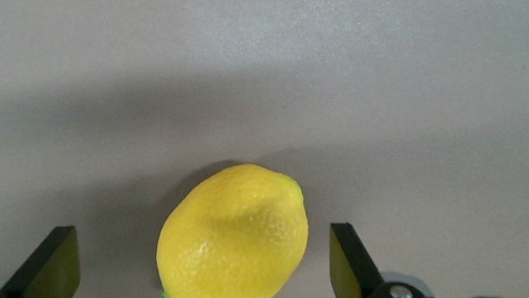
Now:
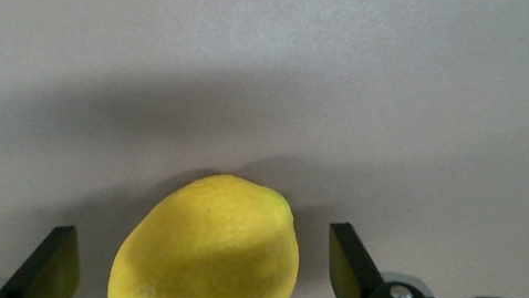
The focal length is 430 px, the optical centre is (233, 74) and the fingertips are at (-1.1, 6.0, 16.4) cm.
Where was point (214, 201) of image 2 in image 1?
[242, 184]
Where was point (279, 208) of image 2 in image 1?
[292, 191]
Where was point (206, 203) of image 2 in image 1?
[236, 187]
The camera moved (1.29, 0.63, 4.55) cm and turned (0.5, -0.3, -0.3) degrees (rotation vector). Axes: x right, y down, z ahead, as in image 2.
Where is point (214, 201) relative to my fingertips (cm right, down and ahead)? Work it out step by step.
Match in image 1: (242, 184)
Lens distortion: small
Corrected for the turn = (242, 184) rotated by (-0.5, 0.3, 0.3) degrees = (244, 188)
Parallax in x = 244 - 214 = 30 px
Pixels from centre = 244 - 233 = 11 px
Depth = (focal length * move right - pixels from centre * move ahead) / parallax = (430 * 1.29 - 11 * 4.55) / 30 = (554.7 - 50.05) / 30 = 504.65 / 30 = 16.8 cm
Right of the camera = (x - centre x) * depth / focal length = (214 - 233) * 16.8 / 430 = -0.7 cm
Down from the camera = (y - centre y) * depth / focal length = (201 - 74) * 16.8 / 430 = 5.0 cm
Offset = (right, down, depth) - fingertips = (-0.7, 5.0, 16.8) - (-1.1, 6.0, 16.4) = (0.4, -1.0, 0.4) cm
Would closing now pinch that exact spot? maybe
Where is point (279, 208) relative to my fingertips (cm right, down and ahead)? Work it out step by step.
Match in image 1: (292, 191)
Lens distortion: small
Corrected for the turn = (292, 191) rotated by (-0.5, 0.3, 0.3) degrees = (294, 195)
Parallax in x = 294 - 279 = 15 px
Pixels from centre = 294 - 233 = 61 px
Depth = (focal length * move right - pixels from centre * move ahead) / parallax = (430 * 1.29 - 61 * 4.55) / 15 = (554.7 - 277.55) / 15 = 277.15 / 15 = 18.5 cm
Right of the camera = (x - centre x) * depth / focal length = (279 - 233) * 18.5 / 430 = 2.0 cm
Down from the camera = (y - centre y) * depth / focal length = (208 - 74) * 18.5 / 430 = 5.8 cm
Offset = (right, down, depth) - fingertips = (2.0, 5.8, 18.5) - (-1.1, 6.0, 16.4) = (3.1, -0.2, 2.1) cm
Would closing now pinch that exact spot? no
